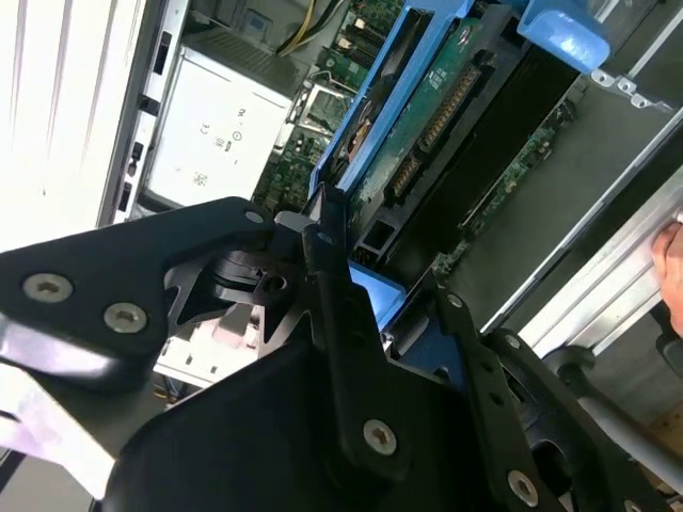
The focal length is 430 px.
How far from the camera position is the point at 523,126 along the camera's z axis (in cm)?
11.2

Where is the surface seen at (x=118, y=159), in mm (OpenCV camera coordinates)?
(-158, -68, 301)

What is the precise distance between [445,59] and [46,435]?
12.6 centimetres

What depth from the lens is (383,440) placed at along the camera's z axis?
0.07 m

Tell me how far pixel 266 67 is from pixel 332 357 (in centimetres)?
30.7

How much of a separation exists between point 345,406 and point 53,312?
0.05m

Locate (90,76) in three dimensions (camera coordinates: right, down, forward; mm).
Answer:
(-260, -185, 436)

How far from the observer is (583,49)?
0.316ft

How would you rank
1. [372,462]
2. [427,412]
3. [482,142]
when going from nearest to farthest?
[372,462], [427,412], [482,142]

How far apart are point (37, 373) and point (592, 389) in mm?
675

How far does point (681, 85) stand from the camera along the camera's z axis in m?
0.28

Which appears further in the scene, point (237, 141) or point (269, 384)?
point (237, 141)

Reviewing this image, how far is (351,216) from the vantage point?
0.14 m

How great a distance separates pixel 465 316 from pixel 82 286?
0.303 feet

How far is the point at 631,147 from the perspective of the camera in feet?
1.01

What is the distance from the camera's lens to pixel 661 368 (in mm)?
1850

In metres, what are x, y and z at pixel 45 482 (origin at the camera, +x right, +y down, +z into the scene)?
(-0.876, 0.682, 1.247)

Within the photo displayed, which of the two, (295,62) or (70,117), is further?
(70,117)

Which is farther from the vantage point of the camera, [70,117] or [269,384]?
[70,117]

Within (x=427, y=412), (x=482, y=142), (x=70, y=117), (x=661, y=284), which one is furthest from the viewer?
(x=661, y=284)

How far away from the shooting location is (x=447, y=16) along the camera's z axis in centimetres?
12.2

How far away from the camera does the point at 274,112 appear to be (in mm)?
294

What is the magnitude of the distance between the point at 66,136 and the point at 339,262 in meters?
0.49
